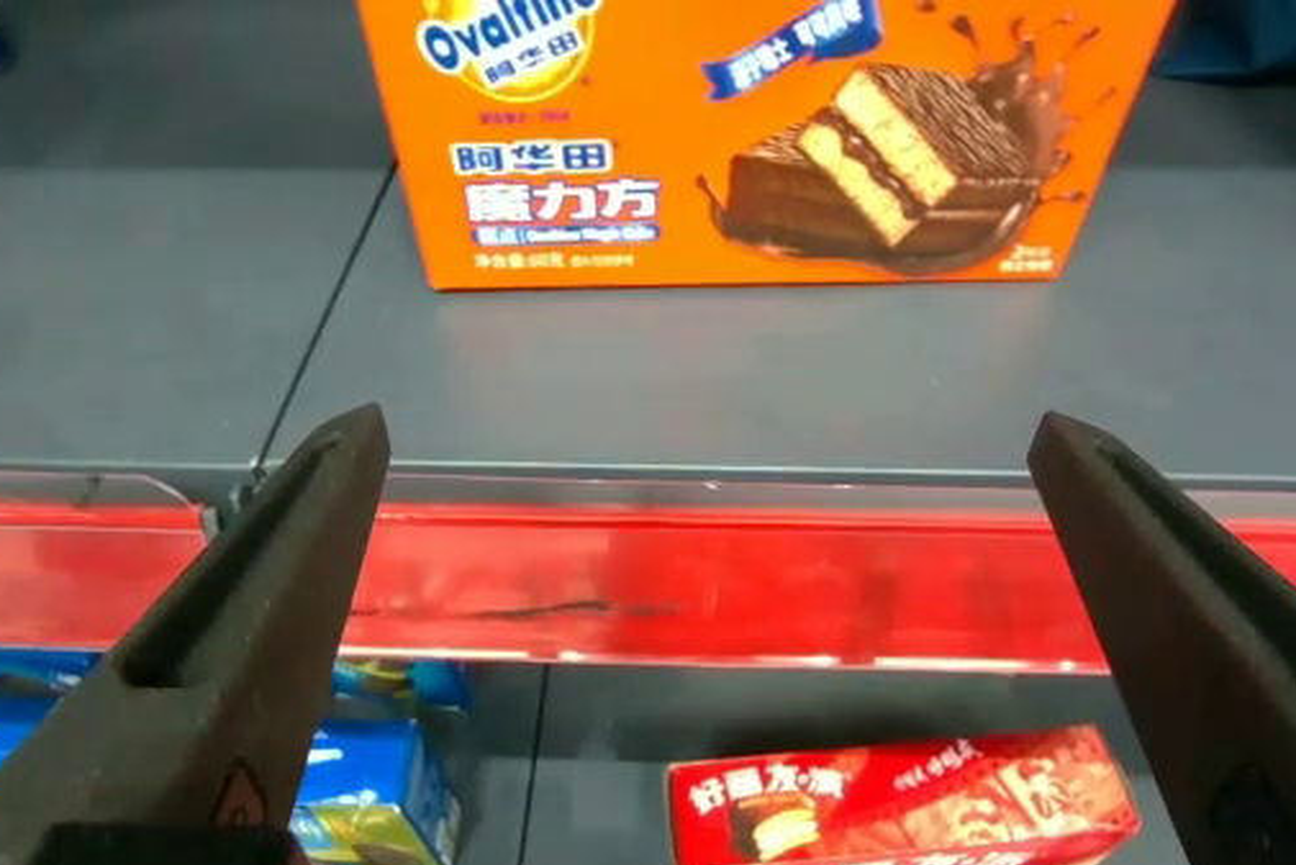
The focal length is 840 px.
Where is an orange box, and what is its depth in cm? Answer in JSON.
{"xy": [678, 142], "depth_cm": 22.2}
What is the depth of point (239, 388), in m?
0.228
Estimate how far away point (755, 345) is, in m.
0.238
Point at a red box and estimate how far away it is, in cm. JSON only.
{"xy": [958, 820], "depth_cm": 45.6}
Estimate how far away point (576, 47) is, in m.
0.204
